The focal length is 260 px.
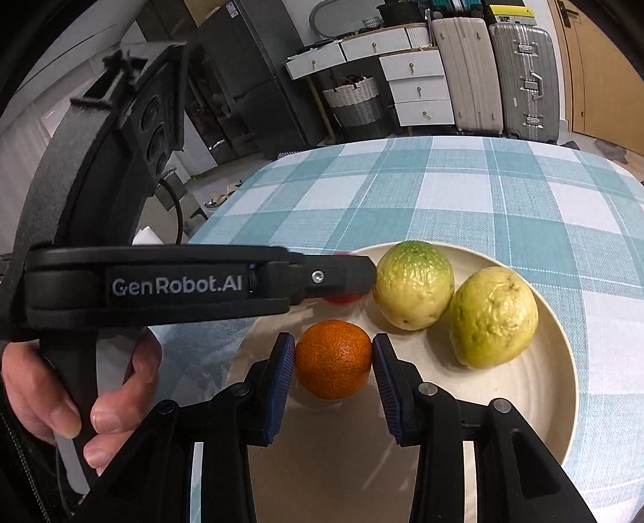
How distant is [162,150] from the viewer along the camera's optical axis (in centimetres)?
10.8

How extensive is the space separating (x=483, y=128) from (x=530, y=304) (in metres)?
1.50

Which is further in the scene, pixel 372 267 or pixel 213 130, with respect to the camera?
pixel 213 130

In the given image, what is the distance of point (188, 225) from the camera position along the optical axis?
1.52 meters

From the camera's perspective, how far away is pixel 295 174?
39.6 cm

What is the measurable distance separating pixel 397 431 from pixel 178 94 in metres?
0.17

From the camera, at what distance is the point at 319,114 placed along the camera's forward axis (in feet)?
5.65

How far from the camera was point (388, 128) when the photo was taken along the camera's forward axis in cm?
150.1

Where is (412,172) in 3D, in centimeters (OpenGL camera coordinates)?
(10.7, 10.8, -27.7)

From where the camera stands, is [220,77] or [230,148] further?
[230,148]

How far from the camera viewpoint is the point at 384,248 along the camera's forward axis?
17.0 cm

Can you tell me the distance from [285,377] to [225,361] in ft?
0.39

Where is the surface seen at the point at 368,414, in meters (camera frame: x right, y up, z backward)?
(0.025, -0.083, -0.120)

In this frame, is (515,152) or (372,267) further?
(515,152)

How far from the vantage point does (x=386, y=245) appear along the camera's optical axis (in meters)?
0.17

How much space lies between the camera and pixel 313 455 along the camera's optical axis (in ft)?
0.37

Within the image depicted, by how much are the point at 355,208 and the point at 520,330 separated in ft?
0.68
